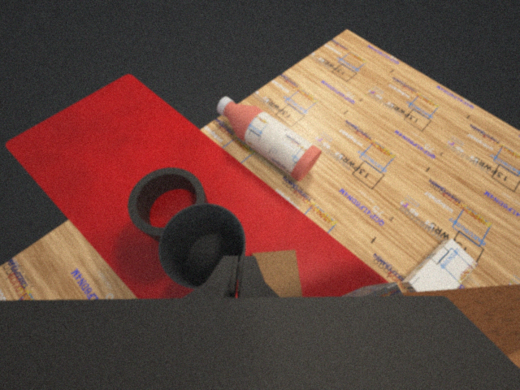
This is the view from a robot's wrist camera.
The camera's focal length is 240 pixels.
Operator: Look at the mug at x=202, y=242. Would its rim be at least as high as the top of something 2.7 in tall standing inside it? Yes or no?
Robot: yes
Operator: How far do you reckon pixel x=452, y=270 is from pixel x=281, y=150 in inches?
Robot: 11.3
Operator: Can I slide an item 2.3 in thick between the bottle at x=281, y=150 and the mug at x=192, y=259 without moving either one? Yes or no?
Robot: yes
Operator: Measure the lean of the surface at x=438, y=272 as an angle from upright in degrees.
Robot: 90
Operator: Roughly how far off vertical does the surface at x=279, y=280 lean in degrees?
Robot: 90
